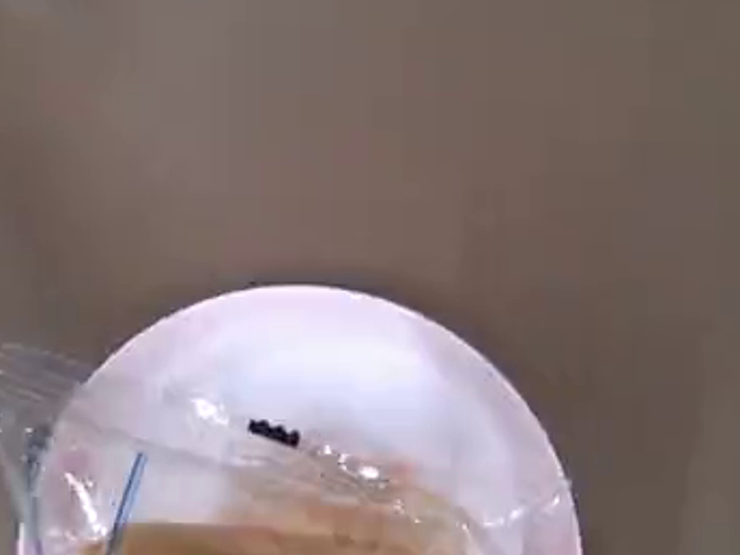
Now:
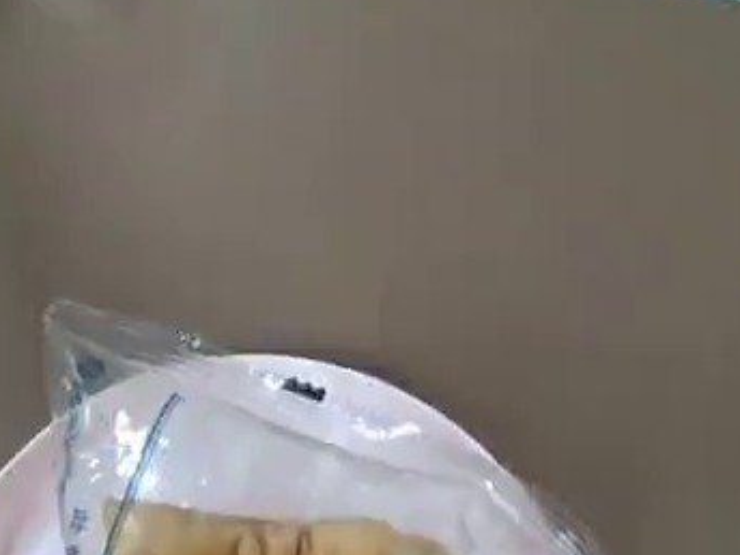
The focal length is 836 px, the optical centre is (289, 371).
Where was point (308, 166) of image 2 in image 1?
[270, 120]
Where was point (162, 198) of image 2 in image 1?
[147, 172]
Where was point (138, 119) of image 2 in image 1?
[113, 104]
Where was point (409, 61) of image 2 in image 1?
[343, 7]
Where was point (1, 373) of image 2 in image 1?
[39, 349]
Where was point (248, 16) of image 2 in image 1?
out of view
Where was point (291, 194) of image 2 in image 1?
[259, 148]
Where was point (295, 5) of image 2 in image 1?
out of view
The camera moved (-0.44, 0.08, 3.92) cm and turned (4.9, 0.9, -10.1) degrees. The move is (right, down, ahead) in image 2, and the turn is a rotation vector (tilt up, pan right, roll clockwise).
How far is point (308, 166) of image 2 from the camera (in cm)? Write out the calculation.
In image 1: (270, 120)
Lens distortion: small
Corrected for the turn = (270, 120) rotated by (-4.9, -0.9, 10.1) degrees = (295, 195)
Shift in y = 195 - 166 = 29 px
Pixels from centre = 195 - 371 = -176 px
Depth = (focal length * move down - pixels from centre * move ahead) / shift = (836 * 0.08 - (-176) * 3.92) / 29 = (66.88 - (-689.92)) / 29 = 756.8 / 29 = 26.1 cm
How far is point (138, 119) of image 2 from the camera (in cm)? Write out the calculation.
In image 1: (113, 104)
Lens distortion: small
Corrected for the turn = (113, 104) rotated by (-4.9, -0.9, 10.1) degrees = (146, 153)
Shift in y = 153 - 119 = 34 px
Pixels from centre = 153 - 371 = -218 px
Depth = (focal length * move down - pixels from centre * move ahead) / shift = (836 * 0.08 - (-218) * 3.92) / 34 = (66.88 - (-854.56)) / 34 = 921.44 / 34 = 27.1 cm
